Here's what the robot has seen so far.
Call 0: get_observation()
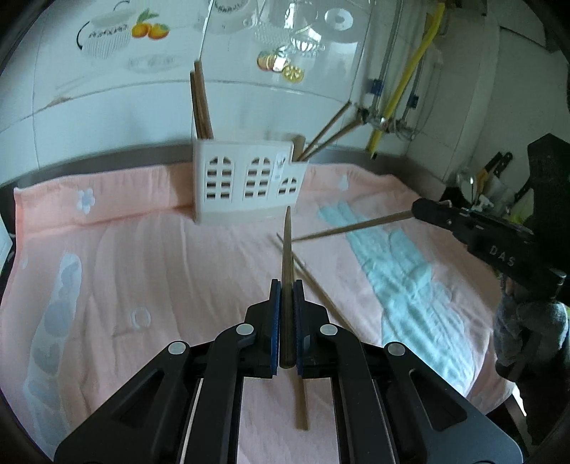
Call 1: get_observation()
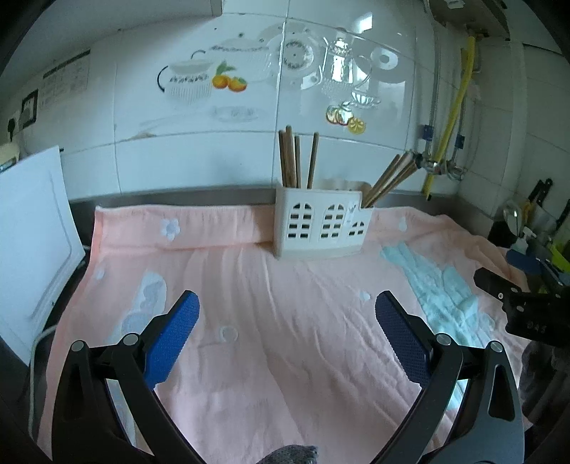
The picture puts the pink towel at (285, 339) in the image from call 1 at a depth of 26 cm.
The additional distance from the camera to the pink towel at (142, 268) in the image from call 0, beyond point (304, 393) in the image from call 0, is 7 cm.
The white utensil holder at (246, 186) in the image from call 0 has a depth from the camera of 34 cm.
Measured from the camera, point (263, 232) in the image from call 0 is 37 cm away.
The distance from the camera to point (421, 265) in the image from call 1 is 44 cm.
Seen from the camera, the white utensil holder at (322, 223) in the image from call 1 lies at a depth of 39 cm.
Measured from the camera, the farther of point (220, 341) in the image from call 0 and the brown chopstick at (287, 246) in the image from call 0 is the brown chopstick at (287, 246) in the image from call 0.
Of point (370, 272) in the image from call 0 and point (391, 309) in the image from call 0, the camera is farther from point (370, 272) in the image from call 0.
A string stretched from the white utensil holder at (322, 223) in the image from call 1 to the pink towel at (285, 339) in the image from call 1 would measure 21 cm.
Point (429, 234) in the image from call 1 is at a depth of 54 cm.
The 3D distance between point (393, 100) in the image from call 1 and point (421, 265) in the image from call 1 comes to 39 cm.
